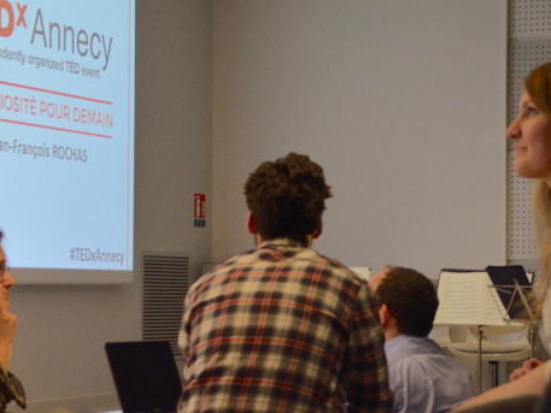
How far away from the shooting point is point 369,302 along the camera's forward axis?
2.08m

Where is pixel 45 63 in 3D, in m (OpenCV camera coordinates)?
(-1.27, -0.79, 6.05)

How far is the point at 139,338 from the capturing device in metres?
6.82

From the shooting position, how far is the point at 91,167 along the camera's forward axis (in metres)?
6.32

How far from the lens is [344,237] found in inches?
284

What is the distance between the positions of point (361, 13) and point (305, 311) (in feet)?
18.0

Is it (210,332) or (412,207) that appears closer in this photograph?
(210,332)

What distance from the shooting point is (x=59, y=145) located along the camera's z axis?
6127 millimetres

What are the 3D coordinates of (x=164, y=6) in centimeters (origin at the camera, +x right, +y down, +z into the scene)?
(-71, -129, 709)

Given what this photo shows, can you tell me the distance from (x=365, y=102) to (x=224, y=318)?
534 centimetres

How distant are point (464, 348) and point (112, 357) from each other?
282 cm

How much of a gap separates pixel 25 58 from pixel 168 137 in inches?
54.2

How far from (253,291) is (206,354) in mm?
146

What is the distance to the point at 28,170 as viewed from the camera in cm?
592

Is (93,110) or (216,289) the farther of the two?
(93,110)

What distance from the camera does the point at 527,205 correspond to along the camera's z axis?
270 inches

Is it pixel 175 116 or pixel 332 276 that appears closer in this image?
pixel 332 276

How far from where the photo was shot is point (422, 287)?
111 inches

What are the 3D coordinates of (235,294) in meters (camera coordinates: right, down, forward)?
(-0.07, 0.16, 2.04)

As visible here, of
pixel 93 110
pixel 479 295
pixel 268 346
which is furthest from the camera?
pixel 93 110

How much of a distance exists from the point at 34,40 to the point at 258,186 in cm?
411

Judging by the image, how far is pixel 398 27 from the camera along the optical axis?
7.20 metres

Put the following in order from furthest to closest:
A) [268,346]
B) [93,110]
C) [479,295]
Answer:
[93,110] > [479,295] > [268,346]
